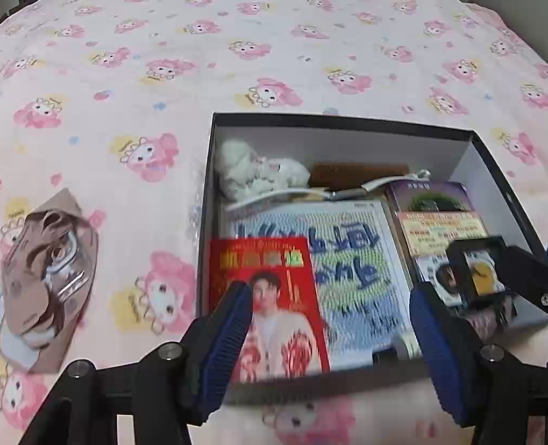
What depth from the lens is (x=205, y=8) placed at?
2.249ft

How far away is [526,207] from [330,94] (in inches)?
14.13

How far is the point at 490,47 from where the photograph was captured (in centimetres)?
60.1

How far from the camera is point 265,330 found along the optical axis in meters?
0.25

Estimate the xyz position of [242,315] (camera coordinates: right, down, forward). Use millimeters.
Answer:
(-11, 32, 111)

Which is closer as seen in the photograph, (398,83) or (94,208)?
(94,208)

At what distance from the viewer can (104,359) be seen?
0.25 metres

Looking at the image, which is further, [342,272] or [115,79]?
[115,79]

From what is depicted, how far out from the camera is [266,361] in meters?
0.23

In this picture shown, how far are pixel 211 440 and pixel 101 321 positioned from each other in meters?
0.14

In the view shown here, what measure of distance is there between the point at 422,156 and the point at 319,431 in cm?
31.2

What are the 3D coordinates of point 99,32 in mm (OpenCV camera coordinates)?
(-427, -423, 597)

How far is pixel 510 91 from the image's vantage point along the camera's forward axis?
508 millimetres

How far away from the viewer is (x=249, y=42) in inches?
23.12

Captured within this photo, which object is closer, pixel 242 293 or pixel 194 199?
pixel 242 293

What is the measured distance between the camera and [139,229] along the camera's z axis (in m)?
0.33

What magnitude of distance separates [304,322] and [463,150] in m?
0.28
